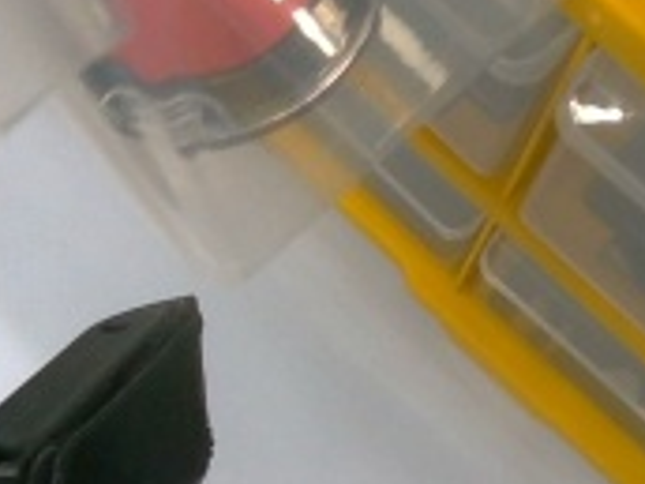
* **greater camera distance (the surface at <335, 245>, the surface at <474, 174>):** the surface at <335, 245>
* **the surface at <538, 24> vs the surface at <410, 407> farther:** the surface at <410, 407>
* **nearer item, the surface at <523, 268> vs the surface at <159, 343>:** the surface at <159, 343>
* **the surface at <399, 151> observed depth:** 25 centimeters
